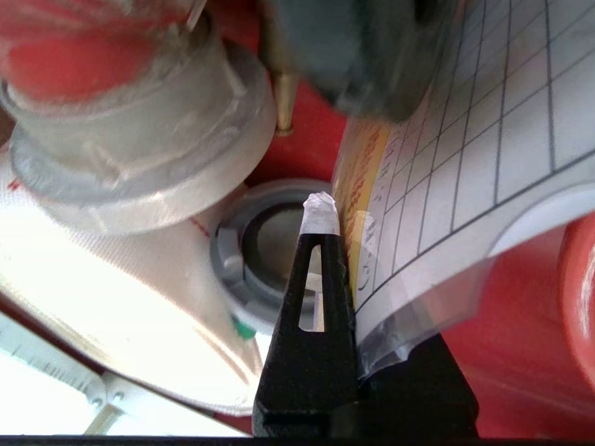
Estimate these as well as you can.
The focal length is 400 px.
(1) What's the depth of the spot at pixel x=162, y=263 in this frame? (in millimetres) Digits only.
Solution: 226
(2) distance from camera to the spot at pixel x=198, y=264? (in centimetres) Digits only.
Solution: 24.1
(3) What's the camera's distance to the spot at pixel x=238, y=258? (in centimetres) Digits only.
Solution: 23.9
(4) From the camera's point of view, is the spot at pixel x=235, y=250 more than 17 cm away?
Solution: yes
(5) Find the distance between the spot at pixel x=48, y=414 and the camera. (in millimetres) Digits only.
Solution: 486
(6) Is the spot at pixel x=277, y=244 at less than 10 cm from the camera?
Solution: no
